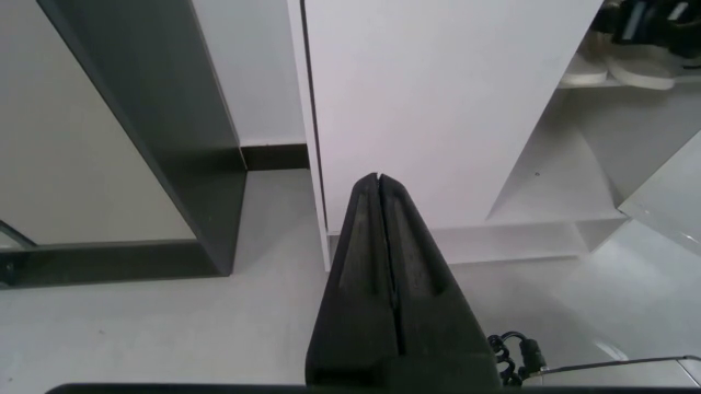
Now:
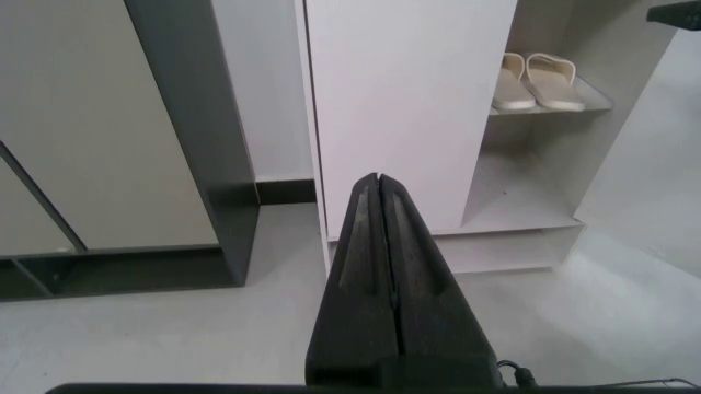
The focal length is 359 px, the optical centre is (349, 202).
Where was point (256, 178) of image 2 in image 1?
[241, 143]
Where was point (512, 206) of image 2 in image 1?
[546, 192]
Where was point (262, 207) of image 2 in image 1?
[249, 173]
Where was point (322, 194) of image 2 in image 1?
[321, 188]
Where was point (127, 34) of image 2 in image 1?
out of view
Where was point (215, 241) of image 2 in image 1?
[190, 235]
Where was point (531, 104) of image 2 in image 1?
[602, 78]
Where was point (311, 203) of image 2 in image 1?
[307, 170]
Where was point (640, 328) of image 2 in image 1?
[671, 331]
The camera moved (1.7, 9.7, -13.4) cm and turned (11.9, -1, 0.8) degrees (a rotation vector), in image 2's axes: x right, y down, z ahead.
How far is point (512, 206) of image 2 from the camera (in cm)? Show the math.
In image 1: (546, 192)
Lens distortion: small
With the camera's turn undone = (546, 192) rotated by (-11.9, 1, -0.8) degrees = (558, 265)
Parallax in y = 265 - 206 = 59 px
Pixels from centre = 265 - 202 = 63 px
Depth = (focal length · move down - pixels from centre · move ahead) / parallax = (359 · 9.7 - 63 · (-13.4)) / 59 = (3482.3 - (-844.2)) / 59 = 4326.5 / 59 = 73.3 cm
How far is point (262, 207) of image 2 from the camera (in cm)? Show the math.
In image 1: (249, 173)
Lens distortion: small
With the camera's turn undone = (249, 173) rotated by (-11.9, 1, -0.8) degrees = (255, 249)
Parallax in y = 249 - 207 = 42 px
Pixels from centre = 249 - 202 = 47 px
Depth = (focal length · move down - pixels from centre · move ahead) / parallax = (359 · 9.7 - 47 · (-13.4)) / 42 = (3482.3 - (-629.8)) / 42 = 4112.1 / 42 = 97.9 cm
